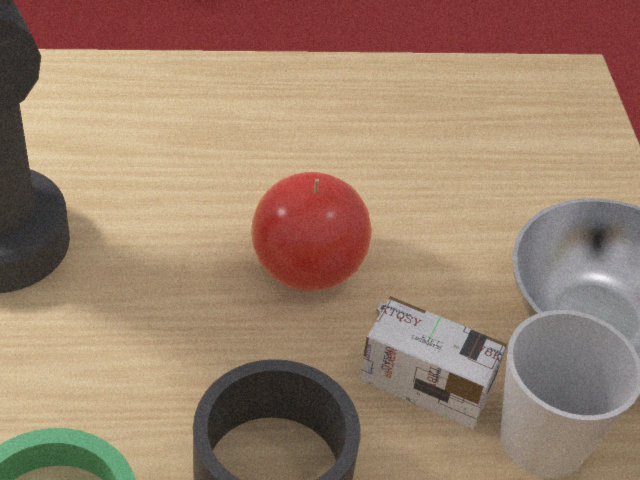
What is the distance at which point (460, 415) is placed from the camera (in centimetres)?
66.9

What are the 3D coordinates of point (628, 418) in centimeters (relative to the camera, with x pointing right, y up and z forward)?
(19.1, -11.0, 68.8)

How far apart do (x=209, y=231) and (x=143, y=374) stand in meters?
0.127

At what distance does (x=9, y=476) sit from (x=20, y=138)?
199 mm

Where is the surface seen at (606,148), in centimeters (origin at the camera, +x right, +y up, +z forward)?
(22.1, 7.1, 85.9)

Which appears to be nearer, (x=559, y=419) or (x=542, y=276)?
(x=559, y=419)

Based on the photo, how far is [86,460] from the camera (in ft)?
2.053

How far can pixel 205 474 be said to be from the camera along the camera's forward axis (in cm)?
59.3

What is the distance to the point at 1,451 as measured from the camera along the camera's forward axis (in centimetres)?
61.1

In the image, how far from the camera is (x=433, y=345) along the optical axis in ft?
2.158

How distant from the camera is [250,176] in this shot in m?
0.807

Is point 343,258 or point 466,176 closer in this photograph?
point 343,258

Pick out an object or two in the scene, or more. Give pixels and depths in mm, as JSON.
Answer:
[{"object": "box", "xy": [431, 361], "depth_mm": 649}]

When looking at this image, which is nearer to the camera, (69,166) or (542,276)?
(542,276)

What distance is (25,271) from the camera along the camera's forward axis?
70.6cm

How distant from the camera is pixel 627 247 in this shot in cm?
75.8

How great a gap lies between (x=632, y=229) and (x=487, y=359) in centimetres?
17.0

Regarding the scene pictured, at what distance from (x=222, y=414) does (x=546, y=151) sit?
0.355 meters
